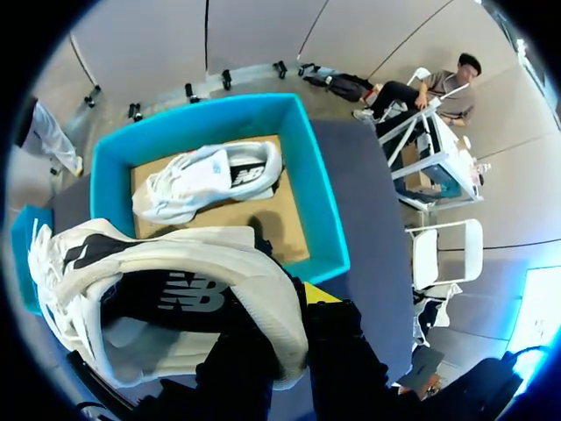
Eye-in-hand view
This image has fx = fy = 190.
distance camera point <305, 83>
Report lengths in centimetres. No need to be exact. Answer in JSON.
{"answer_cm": 139}
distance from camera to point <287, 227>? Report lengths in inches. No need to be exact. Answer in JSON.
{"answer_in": 15}
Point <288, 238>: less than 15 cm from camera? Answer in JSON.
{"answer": false}
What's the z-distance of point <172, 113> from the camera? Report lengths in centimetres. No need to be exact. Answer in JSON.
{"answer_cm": 21}
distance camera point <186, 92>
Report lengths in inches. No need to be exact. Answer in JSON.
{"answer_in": 39}
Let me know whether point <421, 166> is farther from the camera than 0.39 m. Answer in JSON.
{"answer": true}
